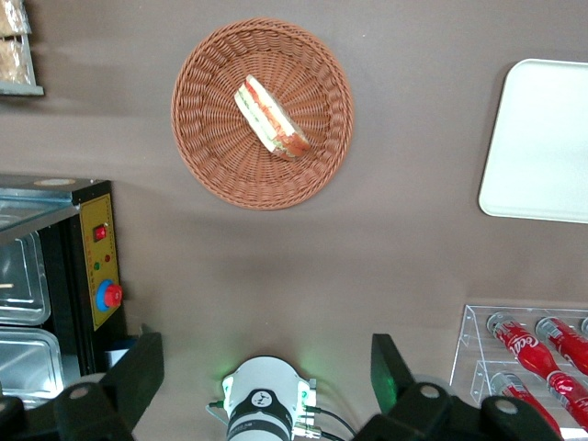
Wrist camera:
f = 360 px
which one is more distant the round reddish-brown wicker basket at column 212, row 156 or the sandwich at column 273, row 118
The round reddish-brown wicker basket.
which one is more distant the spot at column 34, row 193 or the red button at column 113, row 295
The red button at column 113, row 295.
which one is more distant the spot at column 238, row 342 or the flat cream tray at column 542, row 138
The spot at column 238, row 342.
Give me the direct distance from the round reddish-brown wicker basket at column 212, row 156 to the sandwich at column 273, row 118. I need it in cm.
15.7 centimeters.
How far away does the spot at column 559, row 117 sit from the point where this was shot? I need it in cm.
60.5 centimeters.
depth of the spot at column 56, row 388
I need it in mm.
634 millimeters.
